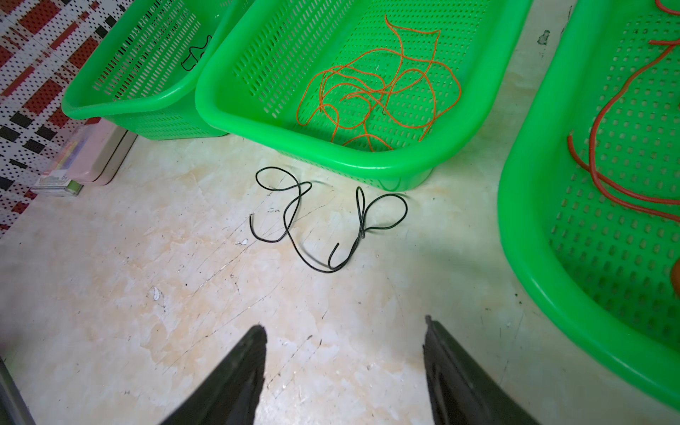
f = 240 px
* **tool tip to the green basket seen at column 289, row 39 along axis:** 0.298 meters
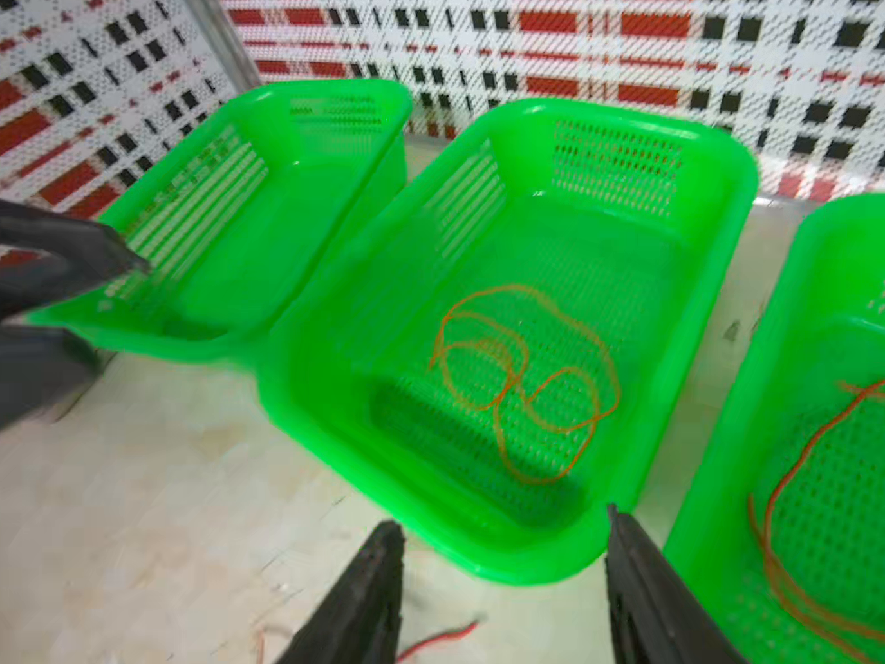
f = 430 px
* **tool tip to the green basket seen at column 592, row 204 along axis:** 0.407 meters
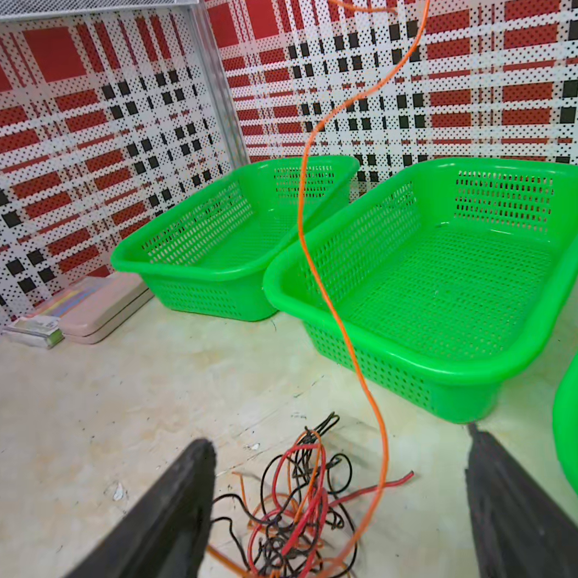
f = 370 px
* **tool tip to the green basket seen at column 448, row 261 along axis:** 0.390 meters
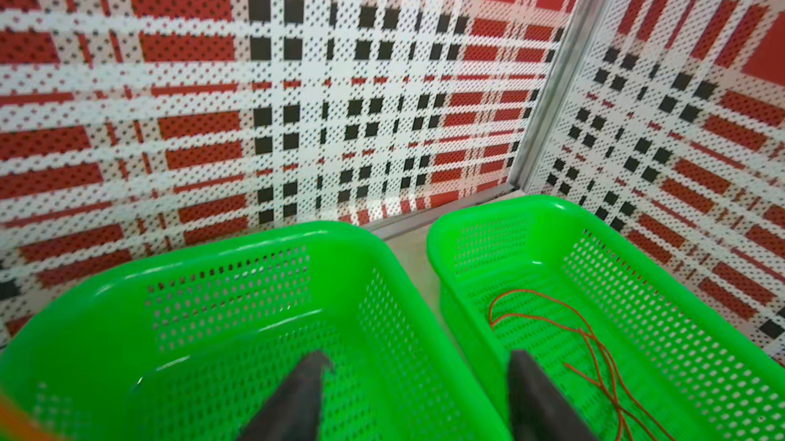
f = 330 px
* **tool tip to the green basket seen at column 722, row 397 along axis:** 0.148 meters
